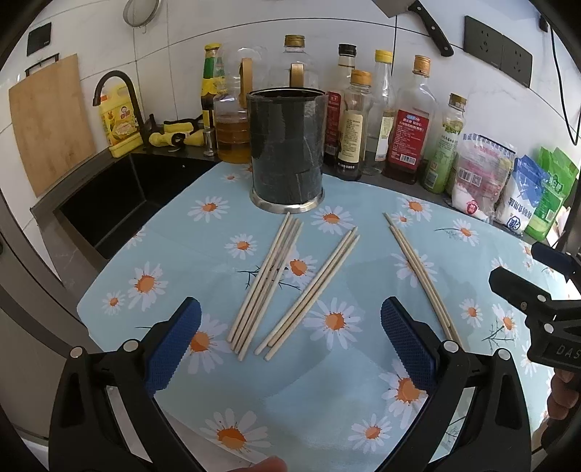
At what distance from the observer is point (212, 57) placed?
35.9 cm

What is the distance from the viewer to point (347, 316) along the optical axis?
20.6cm

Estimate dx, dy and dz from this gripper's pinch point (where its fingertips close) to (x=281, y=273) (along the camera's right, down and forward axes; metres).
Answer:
(-0.009, 0.005, 0.113)

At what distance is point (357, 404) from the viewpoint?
14.3 centimetres

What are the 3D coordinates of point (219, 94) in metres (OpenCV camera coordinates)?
(-0.141, -0.285, 0.371)

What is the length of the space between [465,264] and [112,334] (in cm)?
46.2

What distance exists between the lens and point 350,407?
5.58 inches

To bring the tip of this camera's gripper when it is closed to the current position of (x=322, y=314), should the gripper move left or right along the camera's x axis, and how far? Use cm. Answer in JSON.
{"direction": "right", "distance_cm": 3.3}

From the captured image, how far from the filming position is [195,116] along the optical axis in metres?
0.54

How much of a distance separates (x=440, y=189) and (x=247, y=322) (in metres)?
0.42

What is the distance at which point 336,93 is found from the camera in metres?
0.33

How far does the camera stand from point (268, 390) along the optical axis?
155mm

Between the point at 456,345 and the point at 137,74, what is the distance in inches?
37.61

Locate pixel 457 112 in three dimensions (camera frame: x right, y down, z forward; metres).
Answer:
(0.297, -0.219, 0.266)

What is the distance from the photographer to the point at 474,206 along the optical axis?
0.31 metres

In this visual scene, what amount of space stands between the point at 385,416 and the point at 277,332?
0.13 metres

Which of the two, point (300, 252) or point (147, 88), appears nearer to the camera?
point (300, 252)

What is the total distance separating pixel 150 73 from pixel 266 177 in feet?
2.13

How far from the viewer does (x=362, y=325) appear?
0.20m

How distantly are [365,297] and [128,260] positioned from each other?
304 millimetres

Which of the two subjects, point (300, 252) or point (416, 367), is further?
point (300, 252)

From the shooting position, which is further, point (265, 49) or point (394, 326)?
point (265, 49)

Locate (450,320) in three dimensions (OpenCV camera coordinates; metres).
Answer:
(0.181, 0.094, 0.191)

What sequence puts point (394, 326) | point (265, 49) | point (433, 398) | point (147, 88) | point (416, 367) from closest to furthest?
point (433, 398)
point (416, 367)
point (394, 326)
point (265, 49)
point (147, 88)

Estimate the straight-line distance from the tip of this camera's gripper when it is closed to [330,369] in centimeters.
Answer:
9.7

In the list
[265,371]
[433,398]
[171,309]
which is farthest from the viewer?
[171,309]

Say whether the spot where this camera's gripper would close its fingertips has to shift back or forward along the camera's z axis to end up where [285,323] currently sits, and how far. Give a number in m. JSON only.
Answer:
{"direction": "forward", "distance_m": 0.070}
